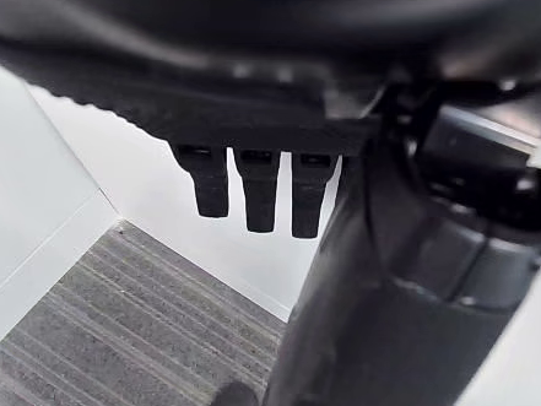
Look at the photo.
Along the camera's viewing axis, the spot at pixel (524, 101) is 5.4 centimetres out.
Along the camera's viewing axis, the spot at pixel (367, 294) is 5.8 centimetres out.
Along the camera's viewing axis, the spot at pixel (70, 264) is 67.6 centimetres out.
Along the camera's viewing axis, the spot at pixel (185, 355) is 64.5 centimetres out.
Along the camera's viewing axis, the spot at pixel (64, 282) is 67.4 centimetres out.
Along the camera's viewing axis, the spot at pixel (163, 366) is 63.4 centimetres out.
